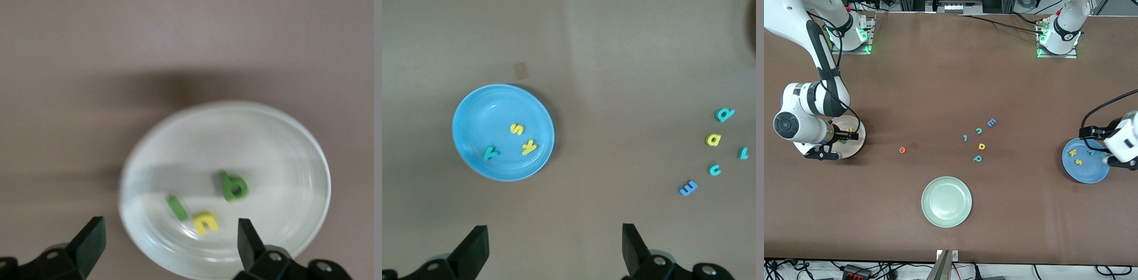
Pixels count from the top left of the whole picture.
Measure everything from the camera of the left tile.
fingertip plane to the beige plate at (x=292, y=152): 52 mm
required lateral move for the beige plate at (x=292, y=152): Right
